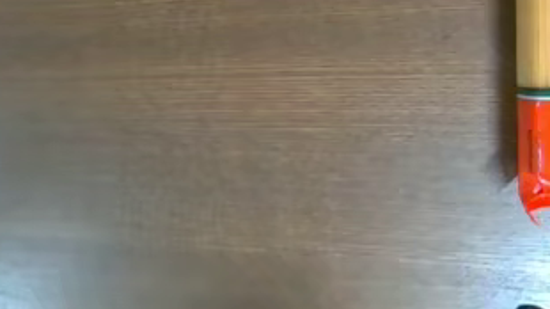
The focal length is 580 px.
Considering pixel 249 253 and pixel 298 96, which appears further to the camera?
pixel 249 253

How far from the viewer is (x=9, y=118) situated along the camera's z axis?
360mm

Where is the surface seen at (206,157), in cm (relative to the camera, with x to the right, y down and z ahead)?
(-4.2, 0.1, 34.6)

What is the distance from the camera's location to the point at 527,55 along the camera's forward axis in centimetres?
28.5

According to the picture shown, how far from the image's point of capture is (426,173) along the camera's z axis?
0.328 meters

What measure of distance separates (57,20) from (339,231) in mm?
213

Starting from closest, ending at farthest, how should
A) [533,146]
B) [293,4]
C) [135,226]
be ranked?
1. [533,146]
2. [293,4]
3. [135,226]

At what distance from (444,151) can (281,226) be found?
10.2cm

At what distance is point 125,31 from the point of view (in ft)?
1.097

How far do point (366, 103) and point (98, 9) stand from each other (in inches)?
6.57

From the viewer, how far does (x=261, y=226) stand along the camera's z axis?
0.351 metres

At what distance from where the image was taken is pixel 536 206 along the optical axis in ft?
0.970

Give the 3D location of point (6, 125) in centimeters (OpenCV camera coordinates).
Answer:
(-17.6, -1.9, 36.2)

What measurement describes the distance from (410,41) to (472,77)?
0.037 m

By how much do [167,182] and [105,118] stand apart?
0.055 metres

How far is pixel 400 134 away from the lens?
32.5cm

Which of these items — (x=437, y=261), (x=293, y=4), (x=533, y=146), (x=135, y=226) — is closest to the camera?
(x=533, y=146)

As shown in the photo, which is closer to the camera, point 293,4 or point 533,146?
point 533,146

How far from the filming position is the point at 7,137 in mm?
364

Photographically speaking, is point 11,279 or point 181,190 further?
point 11,279

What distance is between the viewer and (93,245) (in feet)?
1.225

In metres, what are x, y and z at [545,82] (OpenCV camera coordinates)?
(0.127, -0.034, 0.281)

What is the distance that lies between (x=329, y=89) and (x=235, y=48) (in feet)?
0.191
